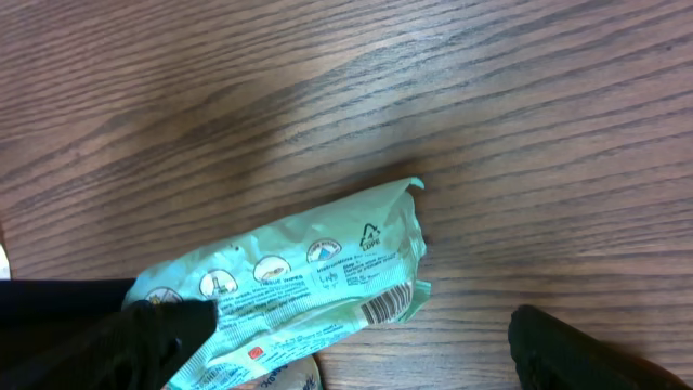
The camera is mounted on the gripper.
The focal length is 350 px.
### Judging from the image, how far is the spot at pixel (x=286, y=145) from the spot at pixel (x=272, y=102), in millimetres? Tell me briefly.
From the spot at pixel (x=286, y=145) to the spot at pixel (x=272, y=102) it is 25 mm.

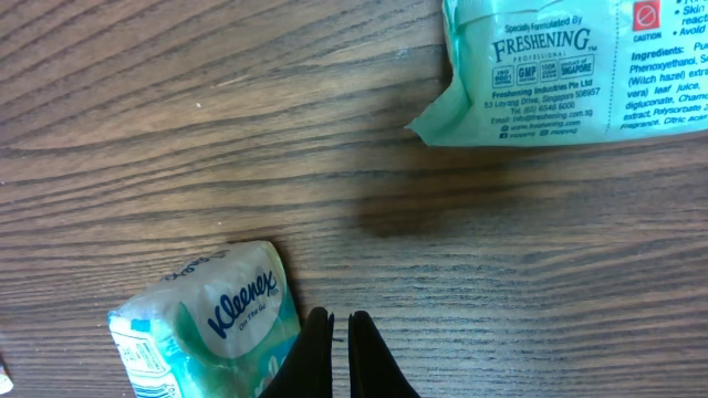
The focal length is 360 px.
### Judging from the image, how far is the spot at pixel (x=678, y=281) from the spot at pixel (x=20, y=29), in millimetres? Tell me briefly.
From the spot at pixel (x=678, y=281) to the spot at pixel (x=20, y=29) it is 242 mm.

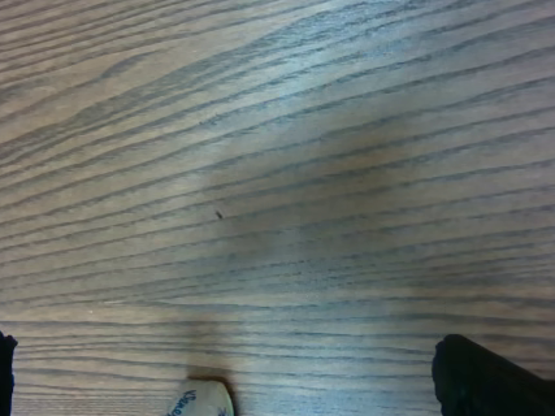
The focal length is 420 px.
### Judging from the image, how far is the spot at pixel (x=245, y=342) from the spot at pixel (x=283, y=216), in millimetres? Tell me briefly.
From the spot at pixel (x=245, y=342) to the spot at pixel (x=283, y=216) it is 68 mm.

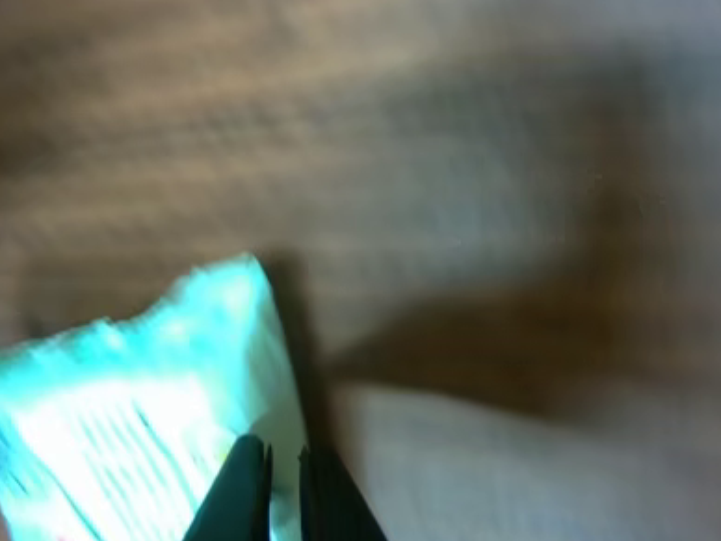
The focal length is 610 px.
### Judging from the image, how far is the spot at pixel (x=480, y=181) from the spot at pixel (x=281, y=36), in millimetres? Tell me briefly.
From the spot at pixel (x=480, y=181) to the spot at pixel (x=281, y=36) it is 44 mm.

